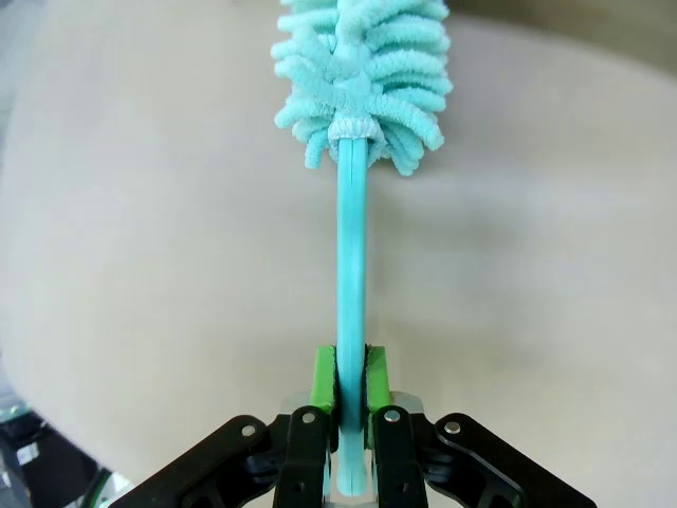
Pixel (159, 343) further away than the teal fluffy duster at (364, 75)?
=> yes
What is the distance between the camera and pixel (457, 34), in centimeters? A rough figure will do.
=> 19 cm
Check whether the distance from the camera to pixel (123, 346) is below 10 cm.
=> no
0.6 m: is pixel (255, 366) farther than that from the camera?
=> no
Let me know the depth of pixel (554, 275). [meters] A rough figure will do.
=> 0.18 m
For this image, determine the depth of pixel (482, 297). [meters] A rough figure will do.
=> 0.19 m
